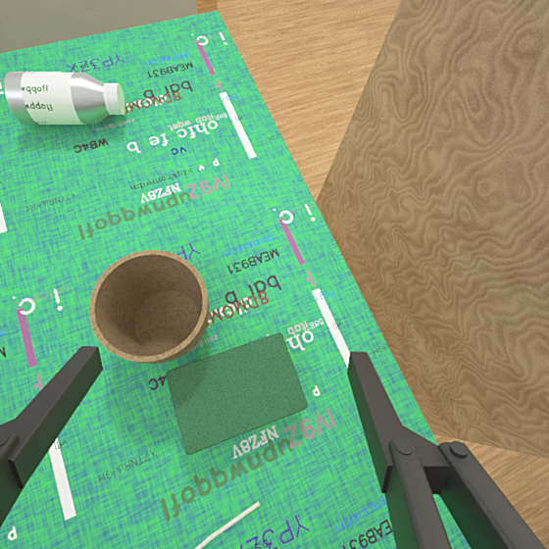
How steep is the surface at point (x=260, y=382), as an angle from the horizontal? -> 0°
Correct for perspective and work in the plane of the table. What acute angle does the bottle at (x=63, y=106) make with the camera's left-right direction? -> 5°
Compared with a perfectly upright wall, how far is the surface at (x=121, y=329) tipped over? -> 9°
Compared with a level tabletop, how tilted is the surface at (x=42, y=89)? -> 24°
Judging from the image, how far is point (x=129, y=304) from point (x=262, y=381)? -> 0.137 m
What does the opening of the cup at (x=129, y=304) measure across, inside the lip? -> 0.077 m
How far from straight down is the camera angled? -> 19°
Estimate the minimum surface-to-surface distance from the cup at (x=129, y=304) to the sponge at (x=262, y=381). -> 0.006 m
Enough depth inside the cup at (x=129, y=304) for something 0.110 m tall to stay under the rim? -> no
